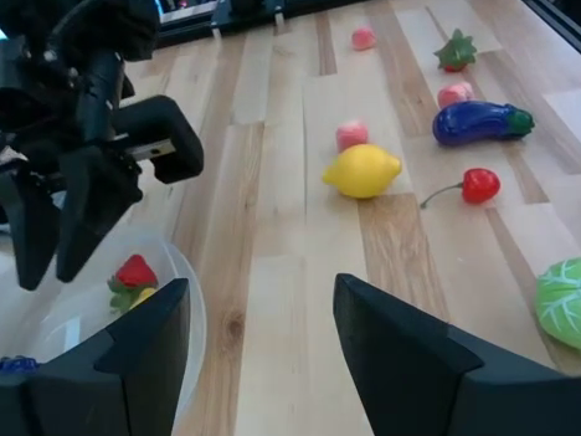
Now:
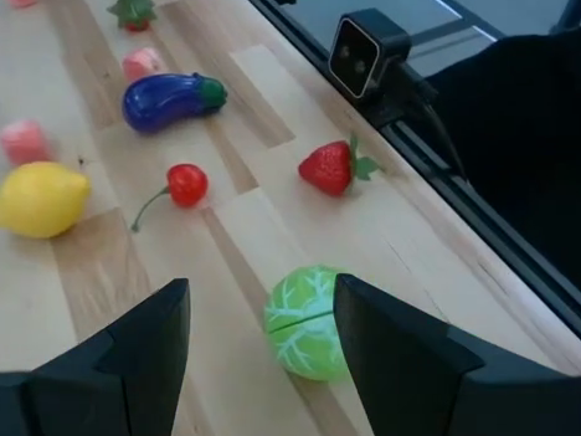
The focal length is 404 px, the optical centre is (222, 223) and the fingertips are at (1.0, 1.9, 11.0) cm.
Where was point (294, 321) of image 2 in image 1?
[570, 287]
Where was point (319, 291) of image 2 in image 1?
out of view
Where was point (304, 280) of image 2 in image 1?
out of view
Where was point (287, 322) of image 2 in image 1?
[561, 287]
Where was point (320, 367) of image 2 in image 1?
out of view
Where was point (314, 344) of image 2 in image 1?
out of view
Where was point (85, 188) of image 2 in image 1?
[397, 169]
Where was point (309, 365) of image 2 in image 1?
[575, 325]
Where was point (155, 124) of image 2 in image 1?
[459, 139]
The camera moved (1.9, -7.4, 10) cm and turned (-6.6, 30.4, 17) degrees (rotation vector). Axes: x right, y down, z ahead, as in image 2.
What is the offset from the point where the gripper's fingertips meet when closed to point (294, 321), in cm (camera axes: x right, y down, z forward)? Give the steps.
Same point in image 1: (570, 287)
Lens distortion: small
With the camera's turn undone = (570, 287) rotated by (6.6, -30.4, -17) degrees = (294, 178)
Shift in y = 178 - 321 = -143 px
Pixels from centre = 178 - 223 = -45 px
Depth = (focal length × move down - pixels from centre × move ahead) / shift = (404 × (-7.4) - (-45) × 10) / (-143) = (-2989.6 - (-450)) / (-143) = -2539.6 / (-143) = 17.8 cm
Right of the camera = (x - centre x) × depth / focal length = (294 - 222) × 17.8 / 404 = 3.2 cm
Down from the camera = (y - centre y) × depth / focal length = (321 - 223) × 17.8 / 404 = 4.3 cm
From the fingertips = (right, down, depth) - fingertips = (3.2, 4.3, 17.8) - (1.0, 1.9, 11.0) = (2.2, 2.4, 6.8) cm
Between the fingers? no
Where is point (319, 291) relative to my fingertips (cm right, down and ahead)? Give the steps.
Same point in image 1: out of view, so can't triangulate
Estimated depth ≈ 18.0 cm
Right of the camera = (x - centre x) × depth / focal length = (319 - 222) × 18.0 / 404 = 4.3 cm
Down from the camera = (y - centre y) × depth / focal length = (291 - 223) × 18.0 / 404 = 3.0 cm
From the fingertips = (right, down, depth) - fingertips = (4.3, 3.0, 18.0) - (1.0, 1.9, 11.0) = (3.3, 1.1, 7.0) cm
Between the fingers? no
